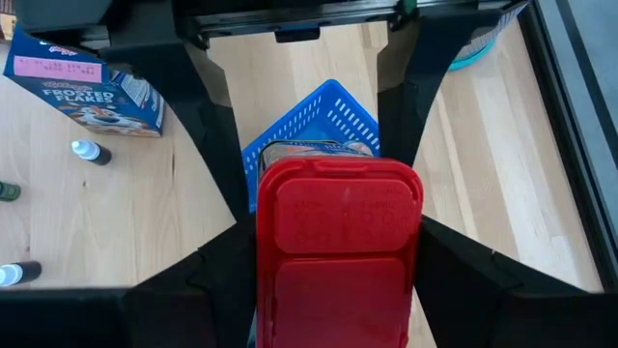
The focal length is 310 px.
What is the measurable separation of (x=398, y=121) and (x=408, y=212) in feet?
0.161

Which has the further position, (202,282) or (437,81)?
(437,81)

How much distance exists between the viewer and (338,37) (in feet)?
1.297

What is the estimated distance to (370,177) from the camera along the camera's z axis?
8.7cm

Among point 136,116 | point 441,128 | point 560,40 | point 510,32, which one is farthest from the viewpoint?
point 560,40

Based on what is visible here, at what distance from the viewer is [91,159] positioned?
0.302 meters

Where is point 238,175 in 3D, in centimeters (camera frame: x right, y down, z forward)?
(-2.8, 0.1, 12.7)

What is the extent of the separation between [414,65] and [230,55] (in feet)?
0.994

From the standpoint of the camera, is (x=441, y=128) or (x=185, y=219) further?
(x=441, y=128)

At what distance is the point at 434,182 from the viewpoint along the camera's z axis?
0.375 m

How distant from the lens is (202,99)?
11.5 cm

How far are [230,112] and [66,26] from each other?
60 millimetres

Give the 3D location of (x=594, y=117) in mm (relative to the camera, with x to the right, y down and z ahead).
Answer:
(1342, -261, 1460)

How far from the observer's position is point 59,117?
1.077ft

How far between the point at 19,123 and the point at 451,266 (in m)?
0.420

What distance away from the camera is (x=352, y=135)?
350mm

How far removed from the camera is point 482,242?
36.9 cm
